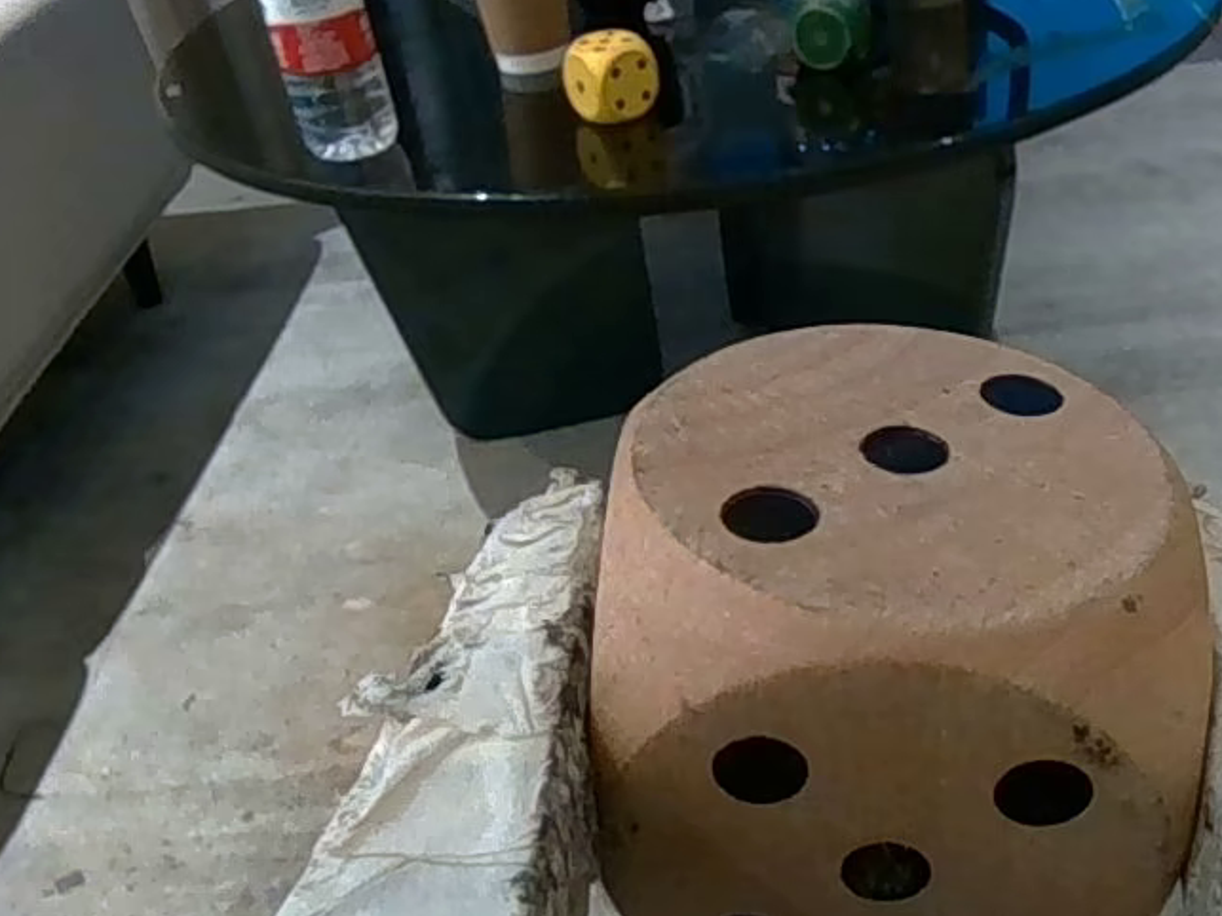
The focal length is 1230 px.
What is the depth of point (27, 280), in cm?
125.6
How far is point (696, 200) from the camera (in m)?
0.786
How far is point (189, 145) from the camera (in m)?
0.927
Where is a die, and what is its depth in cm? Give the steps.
Location: (609, 63)
Endpoints: (564, 86), (655, 67)
Size in the image = √((655 − 564)² + (86 − 67)²) = 93 px
Real size ≈ 6.6 cm
Distance from the camera = focal length × real size ÷ size in the image = 1230 × 6.6 ÷ 93 = 87.3 cm
